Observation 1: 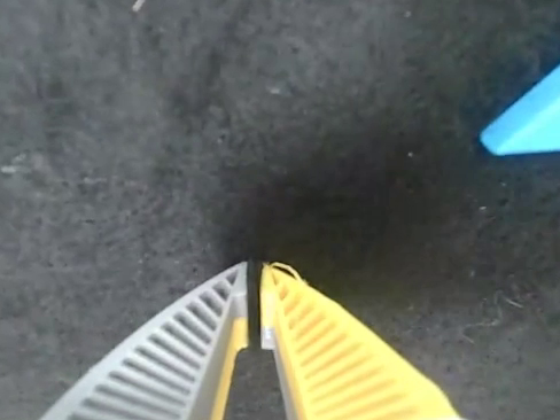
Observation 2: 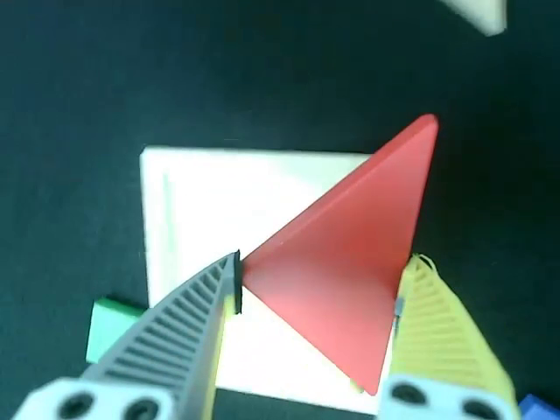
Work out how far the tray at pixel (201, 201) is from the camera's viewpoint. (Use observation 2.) 188 millimeters
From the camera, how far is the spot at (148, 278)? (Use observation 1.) 112 millimeters
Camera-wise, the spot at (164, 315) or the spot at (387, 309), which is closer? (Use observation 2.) the spot at (164, 315)
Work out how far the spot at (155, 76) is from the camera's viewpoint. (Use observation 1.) 87 millimeters
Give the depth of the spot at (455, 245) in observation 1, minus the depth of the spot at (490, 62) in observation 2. -40 millimeters
